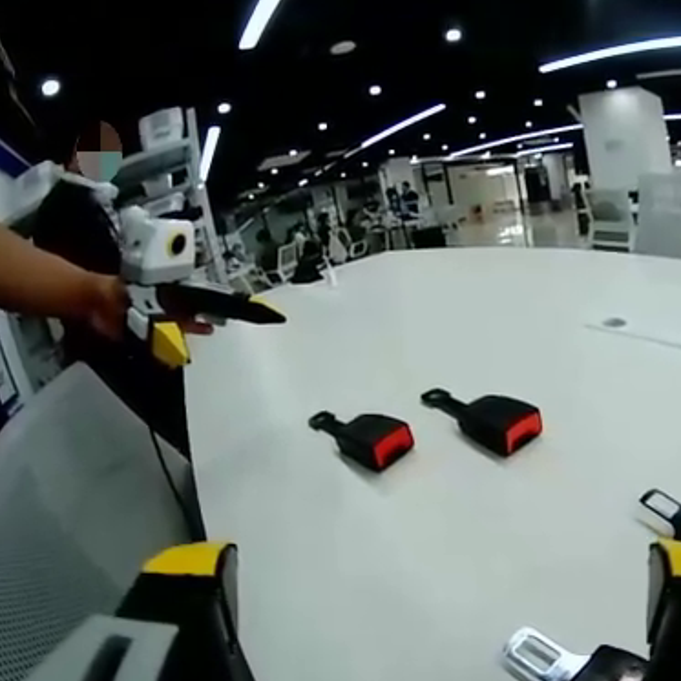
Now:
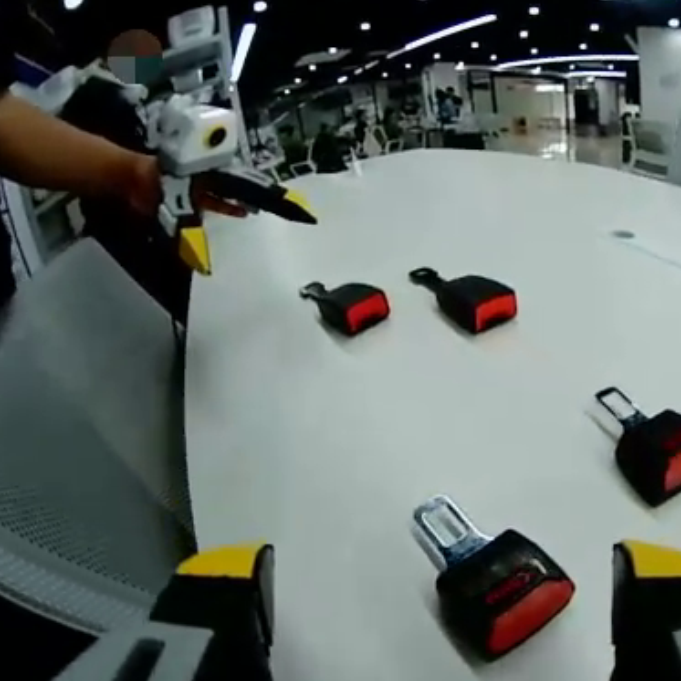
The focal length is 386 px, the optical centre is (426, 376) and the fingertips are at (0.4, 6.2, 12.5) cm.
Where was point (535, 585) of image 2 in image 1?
out of view
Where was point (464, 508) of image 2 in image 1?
[549, 635]
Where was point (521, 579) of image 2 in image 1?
out of view
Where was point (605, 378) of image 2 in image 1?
[643, 482]
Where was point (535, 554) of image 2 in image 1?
[634, 661]
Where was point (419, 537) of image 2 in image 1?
[513, 671]
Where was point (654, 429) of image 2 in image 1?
out of view
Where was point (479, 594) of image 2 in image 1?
out of view
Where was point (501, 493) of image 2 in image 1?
[574, 616]
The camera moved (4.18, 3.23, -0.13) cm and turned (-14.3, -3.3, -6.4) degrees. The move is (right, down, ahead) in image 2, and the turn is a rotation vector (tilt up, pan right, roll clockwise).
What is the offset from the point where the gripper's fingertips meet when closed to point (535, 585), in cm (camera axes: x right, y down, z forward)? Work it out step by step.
In image 1: out of view, so can't triangulate
Estimated depth ≈ 13.2 cm
Right of the camera ≈ 4.3 cm
Down from the camera ≈ 8.2 cm
From the fingertips = (right, down, depth) - fingertips = (4.3, 8.2, 13.2) - (0.4, 6.2, 12.5) = (3.9, 2.0, 0.7) cm
Is that point where the fingertips would close? no
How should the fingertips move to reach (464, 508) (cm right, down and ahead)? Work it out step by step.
In image 1: (549, 635)
Lens distortion: too large to triangulate
Estimated depth ≈ 20.1 cm
Right of the camera ≈ 2.1 cm
Down from the camera ≈ 7.2 cm
From the fingertips = (right, down, depth) - fingertips = (2.1, 7.2, 20.1) - (0.4, 6.2, 12.5) = (1.7, 1.0, 7.6) cm
Is that point where the fingertips would close? no
